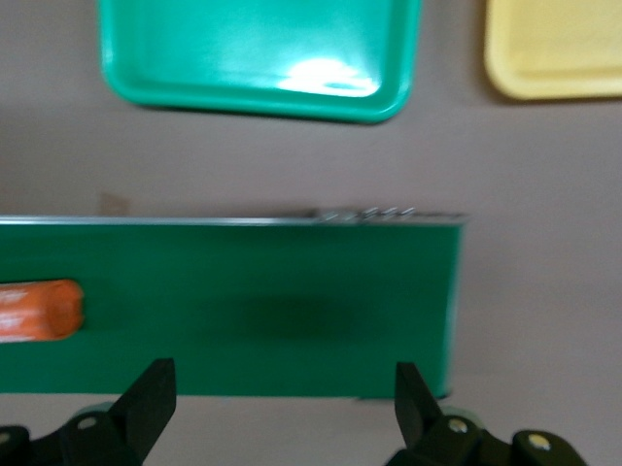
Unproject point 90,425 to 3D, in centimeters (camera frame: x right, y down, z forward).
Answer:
(-6.2, 5.3, 10.4)

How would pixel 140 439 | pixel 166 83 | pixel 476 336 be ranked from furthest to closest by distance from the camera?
pixel 476 336 > pixel 166 83 > pixel 140 439

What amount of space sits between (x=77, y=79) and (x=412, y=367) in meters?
0.362

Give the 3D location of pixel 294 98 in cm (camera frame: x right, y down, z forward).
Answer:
(-1.6, -11.4, 31.5)

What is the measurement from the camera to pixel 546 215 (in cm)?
35.0

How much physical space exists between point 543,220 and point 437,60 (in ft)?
0.584

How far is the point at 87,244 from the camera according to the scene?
0.287 m

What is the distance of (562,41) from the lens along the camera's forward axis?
0.316 meters

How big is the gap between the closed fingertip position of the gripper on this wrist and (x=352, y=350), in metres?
0.153

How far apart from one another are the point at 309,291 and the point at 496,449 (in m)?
0.202

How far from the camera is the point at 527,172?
34.2 centimetres

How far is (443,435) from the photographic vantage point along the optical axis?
10.1 cm

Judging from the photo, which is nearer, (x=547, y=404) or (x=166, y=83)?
(x=166, y=83)

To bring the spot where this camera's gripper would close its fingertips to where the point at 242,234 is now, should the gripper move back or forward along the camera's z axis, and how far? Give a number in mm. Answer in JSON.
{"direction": "forward", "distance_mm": 121}

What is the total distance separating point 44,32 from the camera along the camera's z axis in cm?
32.1

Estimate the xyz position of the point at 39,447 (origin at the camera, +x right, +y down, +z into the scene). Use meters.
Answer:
(-0.075, 0.059, 0.103)

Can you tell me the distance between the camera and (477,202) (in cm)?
34.8

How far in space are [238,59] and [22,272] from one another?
246 mm

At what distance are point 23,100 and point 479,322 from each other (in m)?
0.476

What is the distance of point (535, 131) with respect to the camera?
0.334m

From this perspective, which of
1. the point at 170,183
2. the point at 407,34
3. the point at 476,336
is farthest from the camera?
the point at 476,336

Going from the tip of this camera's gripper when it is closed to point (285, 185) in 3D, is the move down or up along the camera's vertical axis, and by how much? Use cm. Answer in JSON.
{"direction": "up", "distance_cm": 10.5}

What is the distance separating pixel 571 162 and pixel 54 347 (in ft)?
1.564

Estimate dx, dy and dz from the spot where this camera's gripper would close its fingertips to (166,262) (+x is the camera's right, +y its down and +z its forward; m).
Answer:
(-0.103, -0.038, 0.126)

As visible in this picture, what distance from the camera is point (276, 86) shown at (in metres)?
0.328

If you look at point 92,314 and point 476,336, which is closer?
point 92,314

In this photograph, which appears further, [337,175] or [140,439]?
[337,175]
